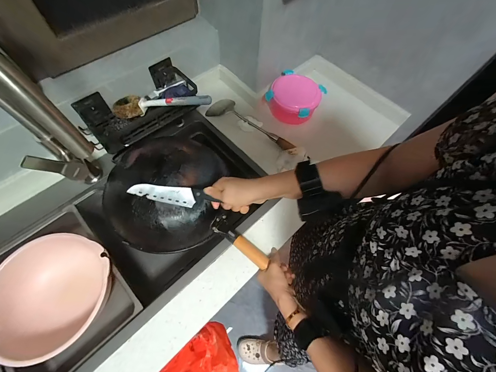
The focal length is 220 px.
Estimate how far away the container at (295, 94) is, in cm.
71.3
